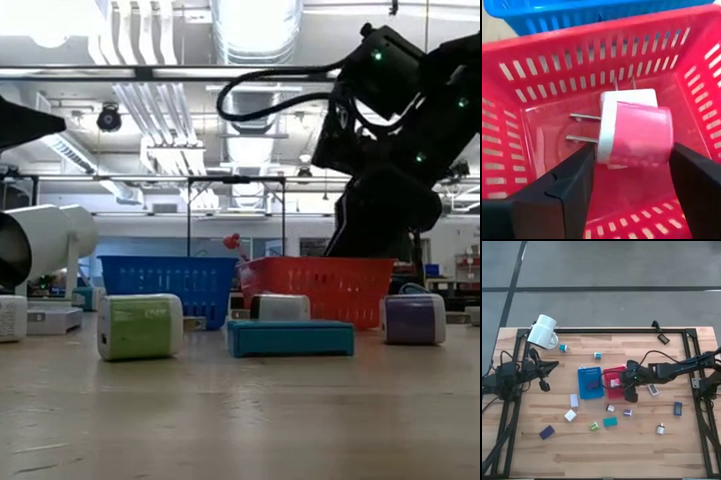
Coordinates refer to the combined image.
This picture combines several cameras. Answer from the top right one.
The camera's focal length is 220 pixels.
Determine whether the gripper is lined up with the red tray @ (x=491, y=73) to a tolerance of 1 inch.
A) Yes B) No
B) No
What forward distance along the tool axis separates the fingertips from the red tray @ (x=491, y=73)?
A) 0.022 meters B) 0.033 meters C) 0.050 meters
A) 0.022 meters
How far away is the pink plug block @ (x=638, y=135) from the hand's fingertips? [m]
0.011 meters
